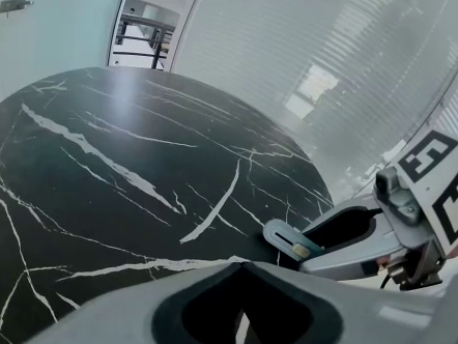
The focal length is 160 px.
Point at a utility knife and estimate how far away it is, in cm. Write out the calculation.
Location: (287, 236)
Opposite edges: (284, 253), (299, 231)
Span in the image = √((299 - 284)² + (253 - 231)²) = 27 px
Real span ≈ 3.0 cm
Distance from the camera = focal length · real span / span in the image = 160 · 3.0 / 27 = 17.8 cm
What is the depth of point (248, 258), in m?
0.16
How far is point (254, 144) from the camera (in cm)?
35.3
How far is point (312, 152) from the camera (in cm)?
60.7
